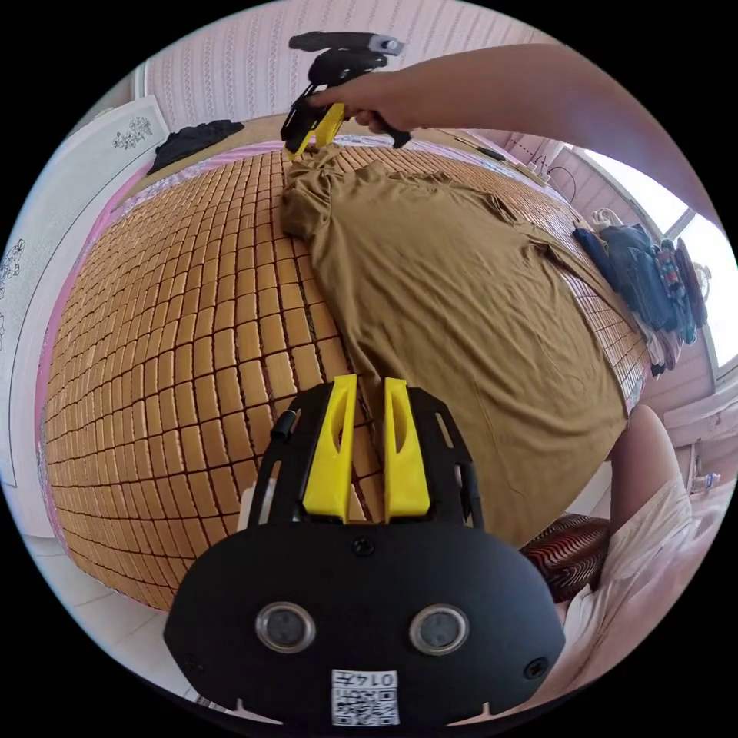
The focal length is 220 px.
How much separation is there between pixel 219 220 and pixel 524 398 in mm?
469

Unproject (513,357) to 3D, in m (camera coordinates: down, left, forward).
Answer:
(-0.021, -0.157, 0.213)

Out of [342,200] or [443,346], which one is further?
[342,200]

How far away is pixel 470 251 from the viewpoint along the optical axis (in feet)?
0.856

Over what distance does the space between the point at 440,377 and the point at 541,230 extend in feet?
1.820

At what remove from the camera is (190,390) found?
0.504ft

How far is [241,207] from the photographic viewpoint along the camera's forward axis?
0.237m

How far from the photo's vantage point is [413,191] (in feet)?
0.974

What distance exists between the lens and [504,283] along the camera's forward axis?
0.823 feet

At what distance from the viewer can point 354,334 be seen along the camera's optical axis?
187mm

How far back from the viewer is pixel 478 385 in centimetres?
19.4

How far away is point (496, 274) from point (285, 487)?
32.9 cm

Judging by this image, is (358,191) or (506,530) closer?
(506,530)

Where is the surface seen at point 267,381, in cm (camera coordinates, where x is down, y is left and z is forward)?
(0.5, 8.9, 16.8)

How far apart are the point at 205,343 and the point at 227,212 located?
9.39 inches

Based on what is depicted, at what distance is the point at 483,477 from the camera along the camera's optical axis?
16.8 centimetres

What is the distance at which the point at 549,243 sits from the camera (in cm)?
35.0

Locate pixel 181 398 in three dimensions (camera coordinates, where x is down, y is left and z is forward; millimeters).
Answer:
(21, 175, 150)

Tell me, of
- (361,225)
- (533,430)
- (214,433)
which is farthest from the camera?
(361,225)

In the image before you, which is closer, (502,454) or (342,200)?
(502,454)

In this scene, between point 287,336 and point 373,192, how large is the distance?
0.284m

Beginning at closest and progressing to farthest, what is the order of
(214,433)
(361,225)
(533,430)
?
(214,433), (533,430), (361,225)
